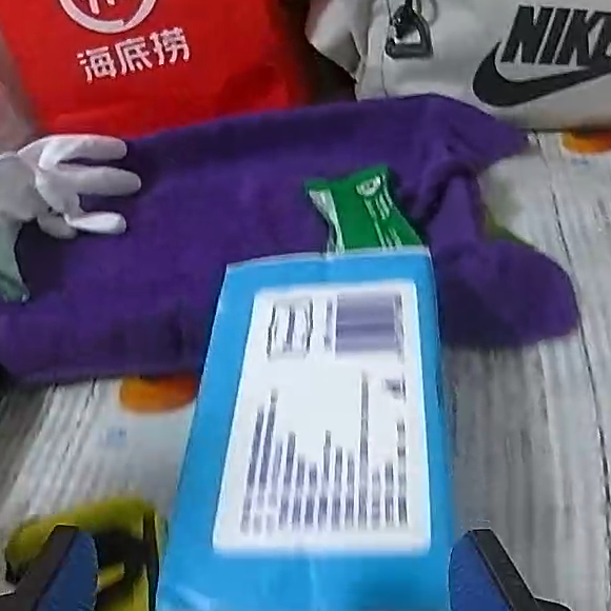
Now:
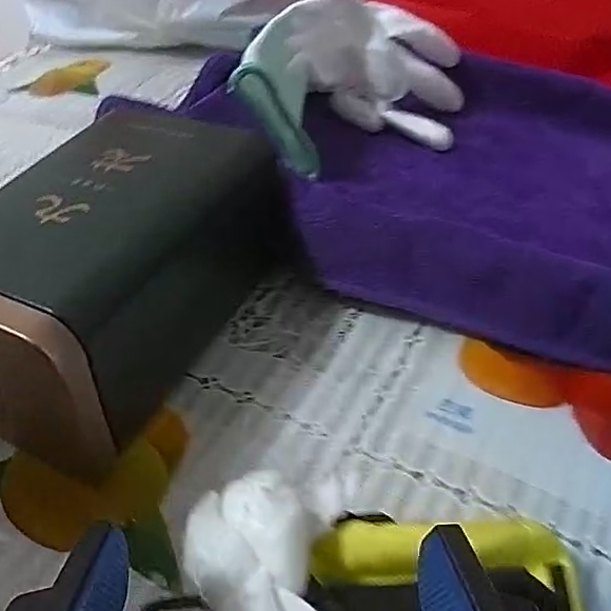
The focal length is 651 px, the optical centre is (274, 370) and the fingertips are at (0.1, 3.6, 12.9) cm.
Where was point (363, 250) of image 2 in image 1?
[36, 352]
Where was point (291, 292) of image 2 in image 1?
[16, 390]
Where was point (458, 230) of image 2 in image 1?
[84, 317]
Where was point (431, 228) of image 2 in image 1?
[66, 324]
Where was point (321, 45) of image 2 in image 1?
[9, 193]
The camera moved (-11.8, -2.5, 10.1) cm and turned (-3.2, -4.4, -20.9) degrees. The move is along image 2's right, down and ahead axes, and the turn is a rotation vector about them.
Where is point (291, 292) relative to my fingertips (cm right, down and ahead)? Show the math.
In image 1: (16, 390)
Lens distortion: too large to triangulate
Estimated depth ≈ 25.8 cm
Right of the camera = (x - centre x) * depth / focal length = (291 - 274) * 25.8 / 651 = 0.7 cm
Down from the camera = (y - centre y) * depth / focal length = (292 - 370) * 25.8 / 651 = -3.1 cm
Offset = (right, down, depth) - fingertips = (0.7, -3.1, 25.8) - (0.1, 3.6, 12.9) = (0.6, -6.7, 12.9) cm
Between the fingers? no
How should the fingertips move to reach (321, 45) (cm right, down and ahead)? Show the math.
In image 1: (9, 193)
Lens distortion: too large to triangulate
Estimated depth ≈ 30.0 cm
Right of the camera ≈ 2.4 cm
Down from the camera ≈ -16.5 cm
Offset = (right, down, depth) - fingertips = (2.4, -16.5, 30.0) - (0.1, 3.6, 12.9) = (2.3, -20.1, 17.1) cm
Between the fingers? no
